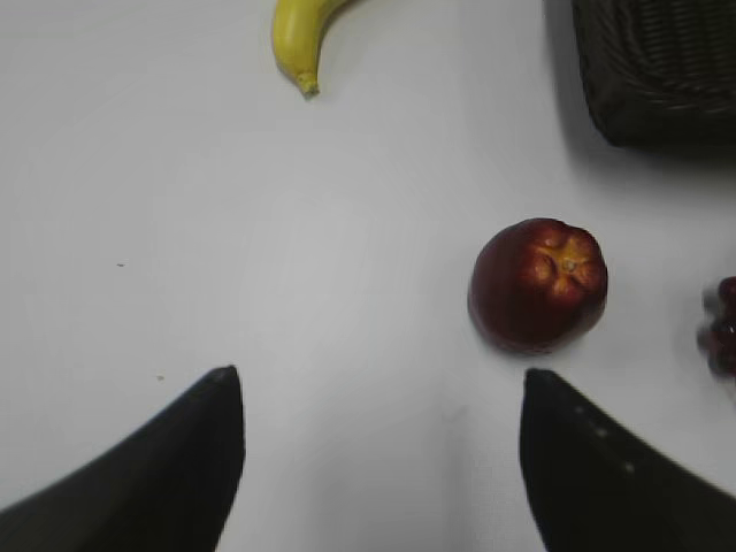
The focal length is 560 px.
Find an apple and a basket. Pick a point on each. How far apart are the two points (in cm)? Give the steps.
Apple: pixel (537, 292), depth ≈ 28.3 cm
Basket: pixel (625, 43), depth ≈ 29.1 cm
Difference in the image plane ≈ 13.5 cm
Depth difference = 29.1 - 28.3 = 0.8 cm
Distance = sqrt(difference in the image plane^2 + depth difference^2) = sqrt(13.5^2 + 0.8^2) = 13.5 cm
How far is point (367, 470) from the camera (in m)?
0.330
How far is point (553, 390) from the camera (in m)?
0.105
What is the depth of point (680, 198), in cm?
37.4
